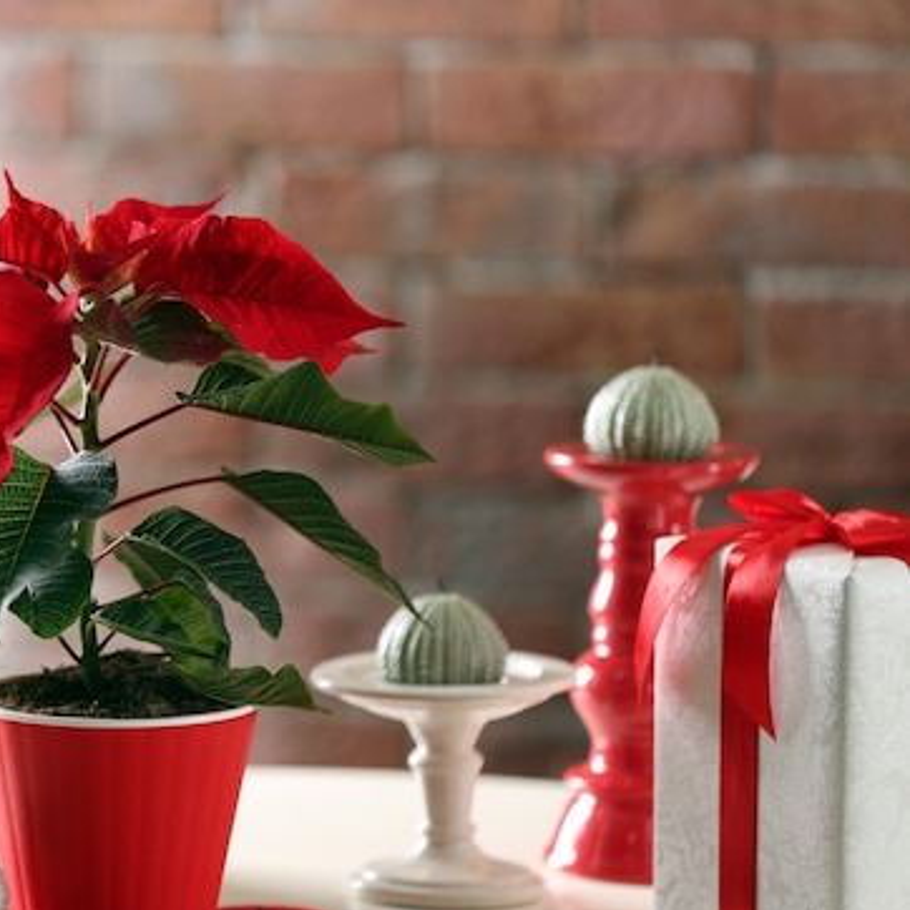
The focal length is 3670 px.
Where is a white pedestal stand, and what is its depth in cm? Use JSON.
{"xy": [446, 778], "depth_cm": 169.3}
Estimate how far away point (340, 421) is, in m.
1.511
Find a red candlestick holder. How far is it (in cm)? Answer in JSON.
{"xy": [609, 654], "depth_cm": 175.0}
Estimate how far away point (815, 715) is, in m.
1.549
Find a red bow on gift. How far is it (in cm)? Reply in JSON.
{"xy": [752, 649], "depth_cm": 156.2}
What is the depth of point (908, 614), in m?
1.547
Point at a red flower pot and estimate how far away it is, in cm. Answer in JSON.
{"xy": [111, 830], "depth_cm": 153.5}
